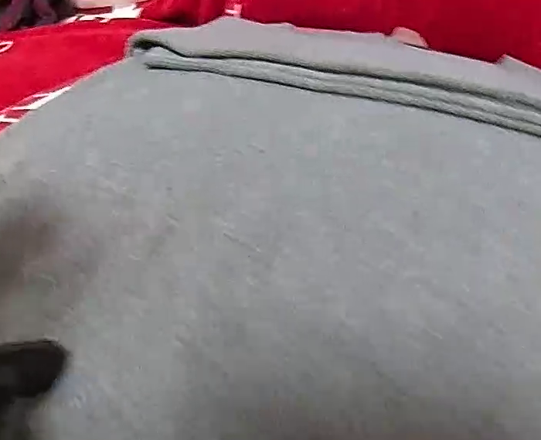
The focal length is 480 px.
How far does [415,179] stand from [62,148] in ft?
0.603

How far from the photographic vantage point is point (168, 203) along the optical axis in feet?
0.614

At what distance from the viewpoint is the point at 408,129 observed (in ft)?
0.739

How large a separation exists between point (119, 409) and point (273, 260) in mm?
67

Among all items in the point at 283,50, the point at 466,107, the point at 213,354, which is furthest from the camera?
the point at 283,50

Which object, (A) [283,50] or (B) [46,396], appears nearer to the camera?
(B) [46,396]

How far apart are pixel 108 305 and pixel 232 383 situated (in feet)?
0.180

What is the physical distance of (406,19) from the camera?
1.575 feet

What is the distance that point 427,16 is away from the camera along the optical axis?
46.2 centimetres

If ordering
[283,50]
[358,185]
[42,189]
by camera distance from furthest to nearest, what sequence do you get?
[283,50]
[42,189]
[358,185]

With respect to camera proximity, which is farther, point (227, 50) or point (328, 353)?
point (227, 50)

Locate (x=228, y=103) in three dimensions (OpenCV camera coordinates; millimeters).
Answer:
(-26, -66, 263)

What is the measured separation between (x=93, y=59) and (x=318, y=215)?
0.473 m

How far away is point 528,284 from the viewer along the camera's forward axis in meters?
0.133

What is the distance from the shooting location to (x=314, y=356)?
0.123 metres

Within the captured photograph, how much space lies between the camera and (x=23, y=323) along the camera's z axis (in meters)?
0.150

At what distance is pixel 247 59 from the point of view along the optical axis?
302mm

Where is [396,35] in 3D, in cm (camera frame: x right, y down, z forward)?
(12.8, -21.4, 50.0)

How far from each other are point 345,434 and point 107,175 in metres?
0.161

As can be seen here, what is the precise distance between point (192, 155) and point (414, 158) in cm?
9.8

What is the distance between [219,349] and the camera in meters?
0.130

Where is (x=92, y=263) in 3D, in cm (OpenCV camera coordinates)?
(-6.6, 1.3, 16.6)

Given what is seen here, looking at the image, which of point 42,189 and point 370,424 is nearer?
point 370,424
